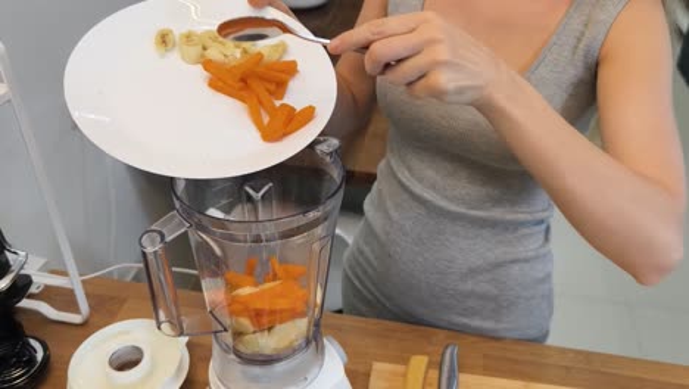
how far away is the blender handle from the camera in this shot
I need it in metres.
It's roughly 1.066m from the lens.
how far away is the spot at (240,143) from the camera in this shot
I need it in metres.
It's roughly 1.180m from the lens.
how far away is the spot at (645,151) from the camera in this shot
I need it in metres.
It's roughly 1.142m from the lens.
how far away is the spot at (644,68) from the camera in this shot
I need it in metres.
It's roughly 1.169m from the lens.
